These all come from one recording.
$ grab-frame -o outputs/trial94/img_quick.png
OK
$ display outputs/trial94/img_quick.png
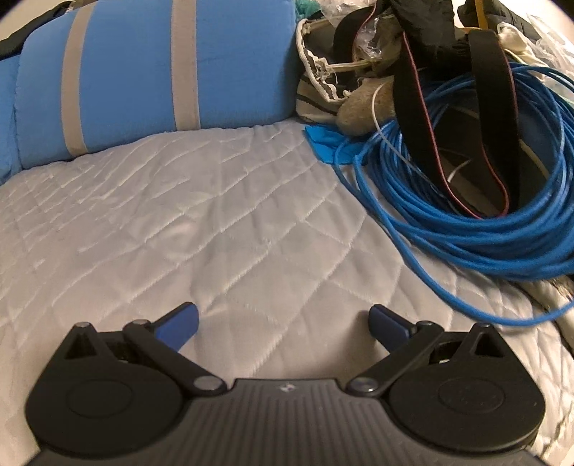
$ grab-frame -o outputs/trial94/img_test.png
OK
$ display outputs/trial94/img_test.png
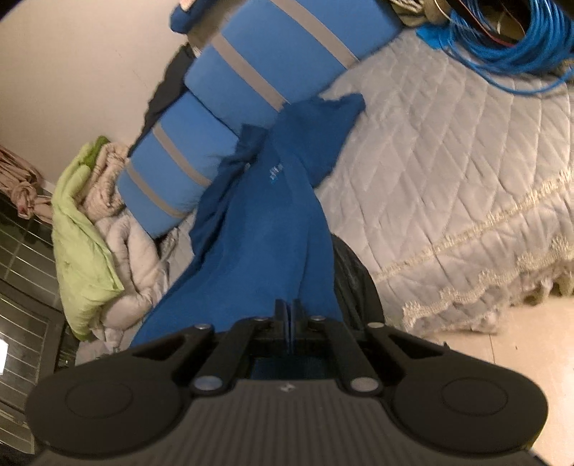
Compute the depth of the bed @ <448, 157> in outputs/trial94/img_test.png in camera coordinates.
about 27.8 centimetres
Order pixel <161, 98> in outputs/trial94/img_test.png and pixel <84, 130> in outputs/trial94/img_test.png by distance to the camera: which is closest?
pixel <161, 98> in outputs/trial94/img_test.png
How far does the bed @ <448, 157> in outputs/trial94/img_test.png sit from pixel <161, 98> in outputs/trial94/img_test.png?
about 87.8 centimetres
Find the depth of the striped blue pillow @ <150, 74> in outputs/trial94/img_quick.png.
about 32.1 centimetres
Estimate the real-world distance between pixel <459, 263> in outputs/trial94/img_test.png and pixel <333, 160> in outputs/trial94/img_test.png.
about 28.4 centimetres
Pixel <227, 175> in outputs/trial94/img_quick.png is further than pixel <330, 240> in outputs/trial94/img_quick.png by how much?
about 7.2 centimetres
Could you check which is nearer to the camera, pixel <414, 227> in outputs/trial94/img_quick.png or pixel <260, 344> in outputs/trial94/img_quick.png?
pixel <260, 344> in outputs/trial94/img_quick.png
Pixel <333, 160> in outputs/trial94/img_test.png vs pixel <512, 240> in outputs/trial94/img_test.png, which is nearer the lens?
pixel <512, 240> in outputs/trial94/img_test.png
